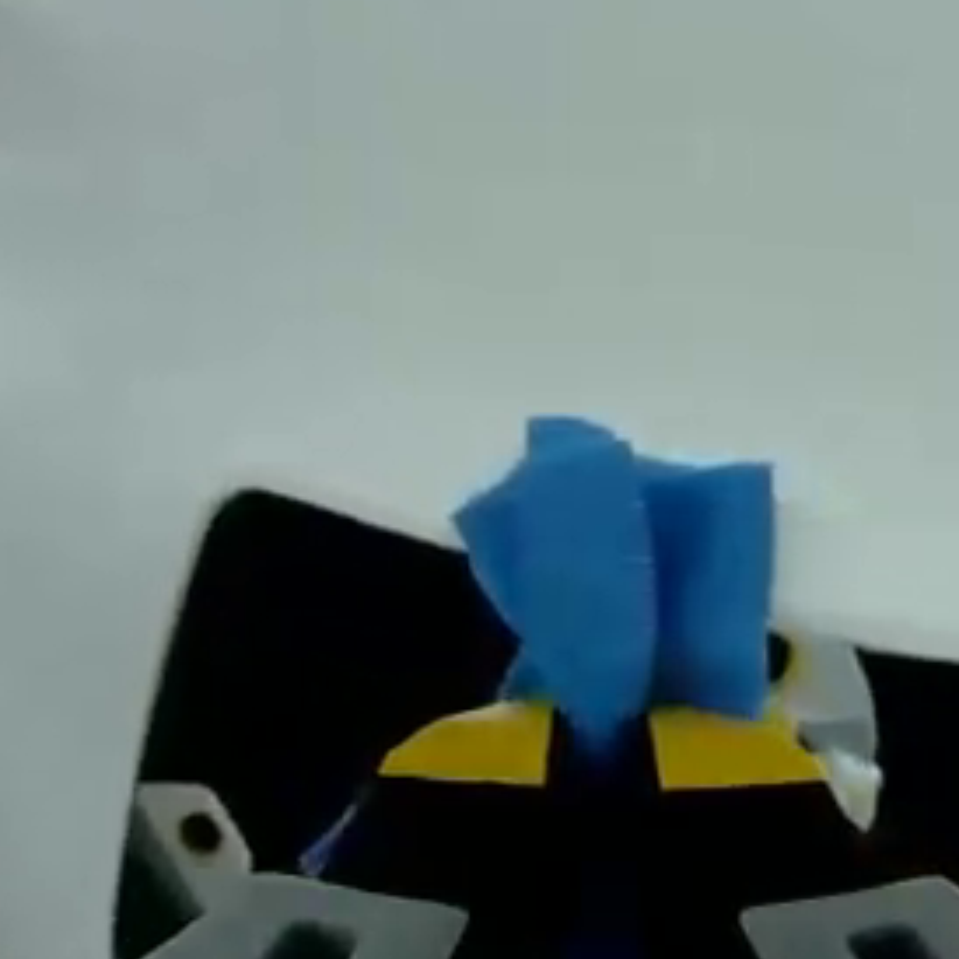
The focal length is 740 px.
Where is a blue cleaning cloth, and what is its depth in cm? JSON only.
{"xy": [621, 565], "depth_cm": 10.6}
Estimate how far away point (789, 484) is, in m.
0.14
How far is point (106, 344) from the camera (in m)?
0.21
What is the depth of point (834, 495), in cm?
13.8
